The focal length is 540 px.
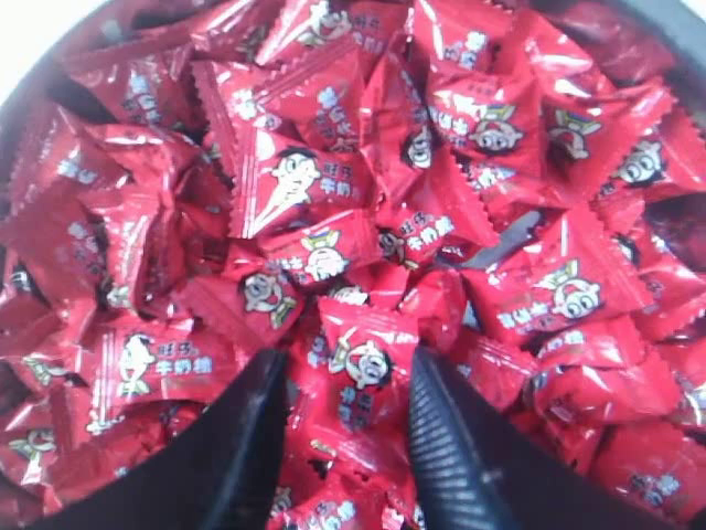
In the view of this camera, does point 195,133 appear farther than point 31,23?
No

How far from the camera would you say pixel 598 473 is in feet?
0.472

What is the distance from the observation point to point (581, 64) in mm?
134

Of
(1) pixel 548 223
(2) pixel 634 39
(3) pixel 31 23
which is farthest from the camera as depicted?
(3) pixel 31 23

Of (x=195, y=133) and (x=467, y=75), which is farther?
(x=195, y=133)

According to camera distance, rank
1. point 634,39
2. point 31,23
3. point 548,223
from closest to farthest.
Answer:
point 634,39 → point 548,223 → point 31,23

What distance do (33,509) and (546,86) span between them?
18.6cm

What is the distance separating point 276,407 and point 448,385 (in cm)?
3.2

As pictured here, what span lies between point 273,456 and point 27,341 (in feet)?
0.323

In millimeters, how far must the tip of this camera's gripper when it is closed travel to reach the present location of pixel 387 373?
17

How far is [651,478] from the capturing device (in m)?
0.137

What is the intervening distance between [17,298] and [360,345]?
0.323 feet

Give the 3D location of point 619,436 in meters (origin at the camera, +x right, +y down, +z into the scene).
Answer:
(0.070, 0.051, 0.143)

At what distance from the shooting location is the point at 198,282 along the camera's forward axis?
13.1 centimetres

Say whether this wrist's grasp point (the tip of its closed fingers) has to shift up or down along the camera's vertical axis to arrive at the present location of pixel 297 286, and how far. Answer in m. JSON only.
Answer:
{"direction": "up", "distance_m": 0.020}

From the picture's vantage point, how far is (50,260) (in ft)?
0.459

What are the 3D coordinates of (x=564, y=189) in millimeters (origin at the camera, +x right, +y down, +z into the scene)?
(55, -14, 141)

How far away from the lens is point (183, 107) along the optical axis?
0.151m

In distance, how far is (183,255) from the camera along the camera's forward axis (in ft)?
0.478

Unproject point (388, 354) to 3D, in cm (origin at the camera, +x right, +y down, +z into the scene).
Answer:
(0.9, 2.8, 13.4)

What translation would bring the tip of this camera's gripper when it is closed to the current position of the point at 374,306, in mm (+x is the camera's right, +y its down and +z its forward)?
(7, -15, 24)

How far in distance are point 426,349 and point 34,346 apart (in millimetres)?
116

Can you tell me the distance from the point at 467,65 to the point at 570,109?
29mm

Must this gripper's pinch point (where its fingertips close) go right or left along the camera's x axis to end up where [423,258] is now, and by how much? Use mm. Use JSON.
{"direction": "right", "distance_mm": 20}

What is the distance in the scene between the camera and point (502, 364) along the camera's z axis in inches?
5.84

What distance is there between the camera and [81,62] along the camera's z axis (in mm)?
140

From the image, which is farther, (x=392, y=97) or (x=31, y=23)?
(x=31, y=23)
